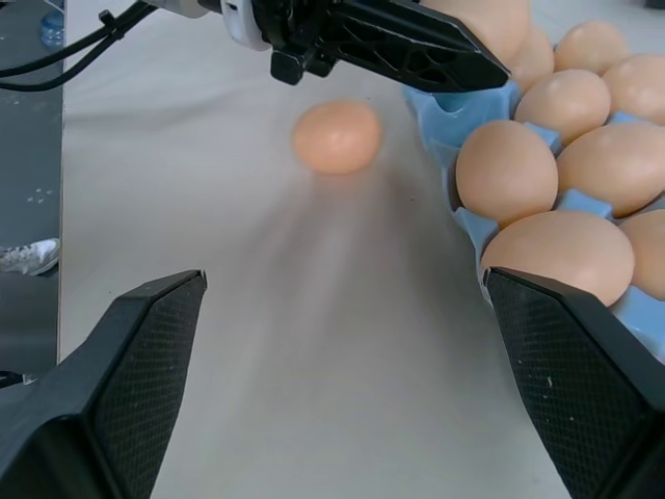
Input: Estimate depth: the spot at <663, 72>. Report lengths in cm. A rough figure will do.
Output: 20 centimeters from the camera.
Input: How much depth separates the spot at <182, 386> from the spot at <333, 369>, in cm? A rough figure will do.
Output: 9 centimeters, approximately.
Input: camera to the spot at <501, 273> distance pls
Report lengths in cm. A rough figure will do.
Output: 10 centimeters or so.
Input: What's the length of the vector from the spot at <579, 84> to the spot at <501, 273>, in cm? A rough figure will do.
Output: The distance is about 15 centimeters.
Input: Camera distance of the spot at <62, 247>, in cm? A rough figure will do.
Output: The spot at <62, 247> sits about 22 centimeters away.
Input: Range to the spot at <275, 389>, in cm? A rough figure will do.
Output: About 17 centimeters from the camera.
